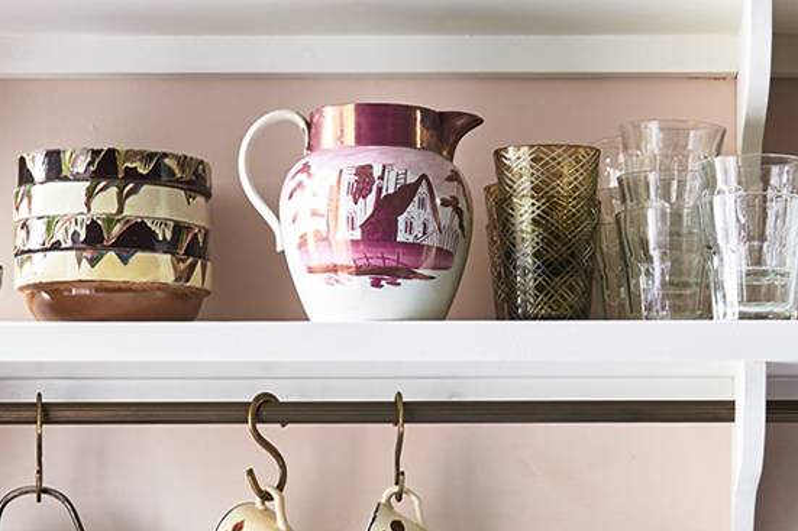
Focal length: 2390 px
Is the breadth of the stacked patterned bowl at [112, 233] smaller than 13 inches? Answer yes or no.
yes
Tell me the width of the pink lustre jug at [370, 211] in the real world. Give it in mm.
153 millimetres
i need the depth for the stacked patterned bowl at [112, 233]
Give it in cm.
169.3 centimetres
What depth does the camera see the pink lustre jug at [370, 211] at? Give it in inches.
65.1 inches
